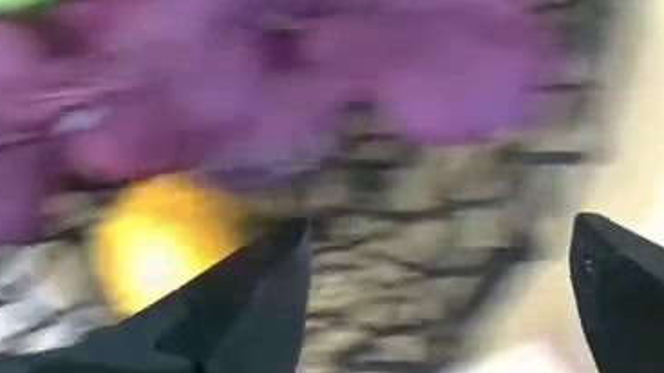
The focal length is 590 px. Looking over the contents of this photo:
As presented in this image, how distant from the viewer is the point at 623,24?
232 mm

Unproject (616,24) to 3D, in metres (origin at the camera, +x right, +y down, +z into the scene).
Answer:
(0.121, -0.069, 0.232)

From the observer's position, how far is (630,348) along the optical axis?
0.266ft

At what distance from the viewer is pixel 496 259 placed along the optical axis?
9.76 inches

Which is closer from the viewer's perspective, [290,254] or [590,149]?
[290,254]

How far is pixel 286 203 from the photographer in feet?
0.826

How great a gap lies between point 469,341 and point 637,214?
92 mm

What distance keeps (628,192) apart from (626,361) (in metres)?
0.178

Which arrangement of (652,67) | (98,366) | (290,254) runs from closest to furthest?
(98,366) → (290,254) → (652,67)

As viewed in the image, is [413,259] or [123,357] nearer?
[123,357]

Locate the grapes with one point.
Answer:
(268, 84)

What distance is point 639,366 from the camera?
0.258 feet

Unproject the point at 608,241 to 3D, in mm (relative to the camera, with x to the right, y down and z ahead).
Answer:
(43, 9, 88)

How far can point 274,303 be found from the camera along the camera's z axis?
8.1 centimetres

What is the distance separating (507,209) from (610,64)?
0.076 m

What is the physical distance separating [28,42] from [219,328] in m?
0.194

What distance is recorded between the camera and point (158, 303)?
0.071 m

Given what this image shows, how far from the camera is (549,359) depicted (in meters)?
0.253
